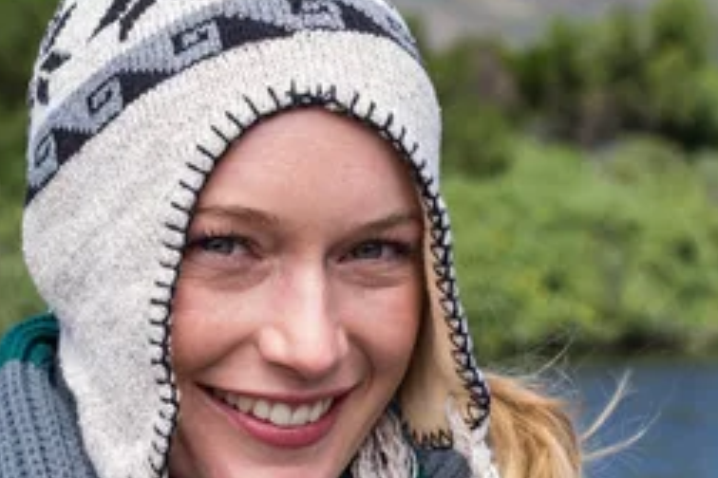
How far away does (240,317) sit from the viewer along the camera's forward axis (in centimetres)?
164

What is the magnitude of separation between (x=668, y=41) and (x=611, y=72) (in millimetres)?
1418

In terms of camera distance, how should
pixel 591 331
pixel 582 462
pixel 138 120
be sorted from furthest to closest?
pixel 591 331 > pixel 582 462 > pixel 138 120

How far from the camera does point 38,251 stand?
1.69 m

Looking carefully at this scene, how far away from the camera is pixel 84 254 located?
163 cm

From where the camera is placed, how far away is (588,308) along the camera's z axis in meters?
27.1

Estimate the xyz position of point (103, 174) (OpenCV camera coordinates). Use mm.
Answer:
(-210, -53, 1590)

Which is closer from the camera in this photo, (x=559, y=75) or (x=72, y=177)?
(x=72, y=177)

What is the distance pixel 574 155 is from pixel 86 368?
31.1 m

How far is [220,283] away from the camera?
5.33 feet

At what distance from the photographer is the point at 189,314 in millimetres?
1628

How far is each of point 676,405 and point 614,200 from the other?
9.16 metres

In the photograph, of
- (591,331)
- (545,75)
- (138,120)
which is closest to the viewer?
(138,120)

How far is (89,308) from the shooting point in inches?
64.4

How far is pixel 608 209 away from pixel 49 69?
27535mm

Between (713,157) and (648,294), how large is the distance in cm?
727

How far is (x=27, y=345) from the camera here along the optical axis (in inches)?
70.7

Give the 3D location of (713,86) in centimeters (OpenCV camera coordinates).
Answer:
(686, -294, 3755)

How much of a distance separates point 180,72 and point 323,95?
4.5 inches

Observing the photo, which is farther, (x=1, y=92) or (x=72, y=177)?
(x=1, y=92)

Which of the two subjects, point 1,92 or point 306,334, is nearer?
point 306,334

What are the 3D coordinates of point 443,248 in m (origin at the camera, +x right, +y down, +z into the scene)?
(0.07, 0.01, 1.65)

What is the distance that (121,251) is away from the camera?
158cm
